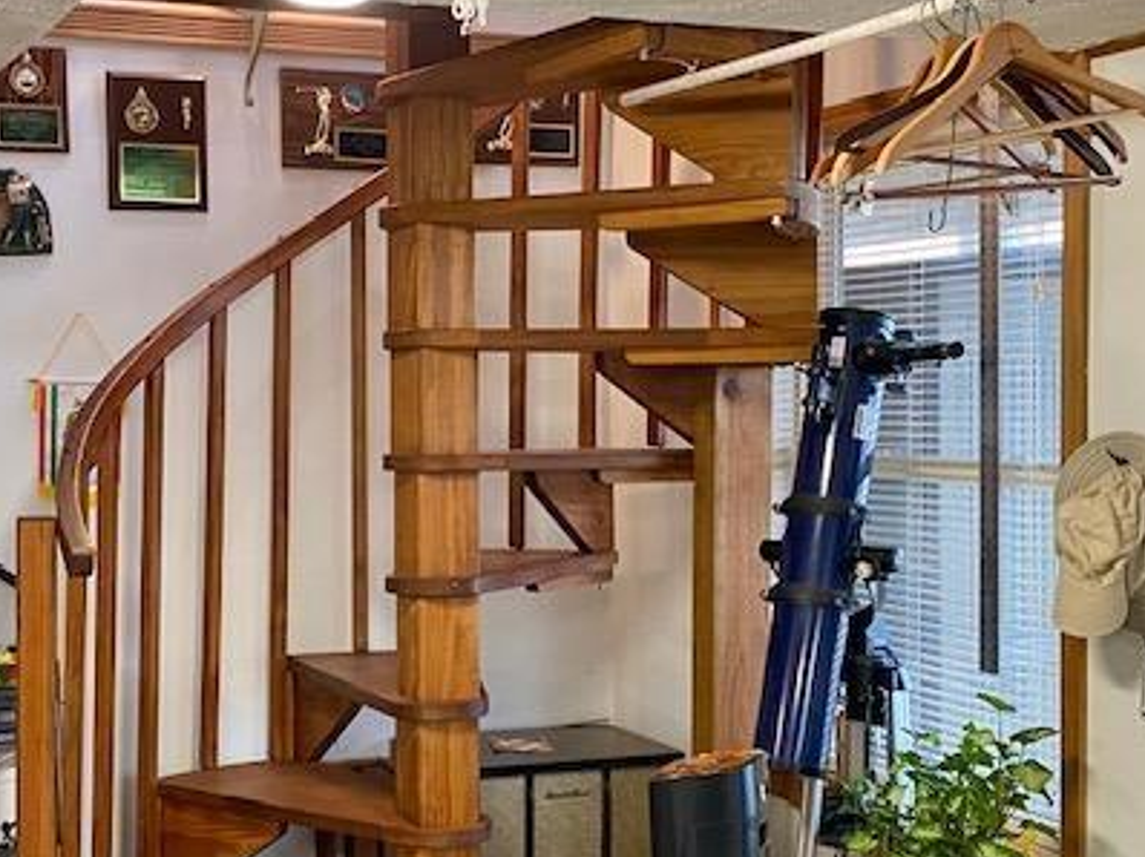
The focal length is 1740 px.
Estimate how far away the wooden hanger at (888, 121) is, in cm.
212.3
